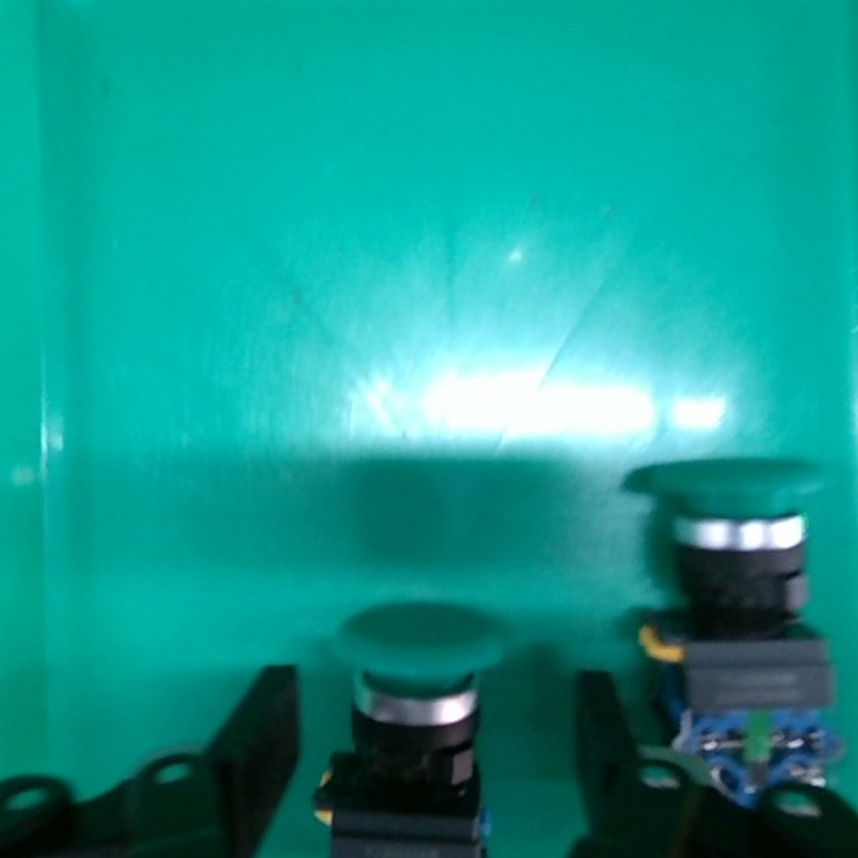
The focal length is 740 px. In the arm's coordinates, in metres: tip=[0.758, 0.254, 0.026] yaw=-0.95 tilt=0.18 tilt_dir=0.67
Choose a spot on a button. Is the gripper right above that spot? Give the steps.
Button: at (421, 652)
Where the gripper would land: (441, 707)
Error right in the image ≈ -0.005 m
Error up in the image ≈ 0.012 m
Image right, in the arm's axes = (cos(yaw), sin(yaw)) = (cos(-0.95), sin(-0.95)) = (0.582, -0.813)
Image up, in the arm's axes = (-sin(yaw), cos(yaw)) = (0.813, 0.582)
Move = error right × image right + error up × image up = -0.005 × (0.582, -0.813) + 0.012 × (0.813, 0.582) = (0.007, 0.011) m
Target = tip + move = (0.758, 0.254) + (0.007, 0.011) = (0.765, 0.265) m
Distance to move = √(0.007² + 0.011²) = 0.013 m
Lined up (within 0.02 m)? 0.013 < 0.02, so yes
